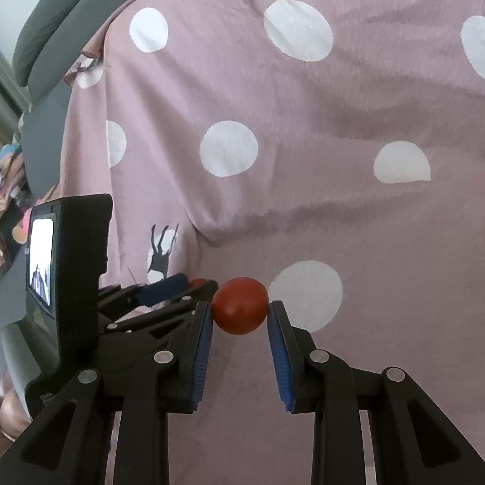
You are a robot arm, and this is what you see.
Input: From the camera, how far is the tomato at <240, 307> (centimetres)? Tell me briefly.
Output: Close to 11.3 cm.
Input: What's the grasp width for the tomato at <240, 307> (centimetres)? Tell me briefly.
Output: It measures about 2.6 cm.
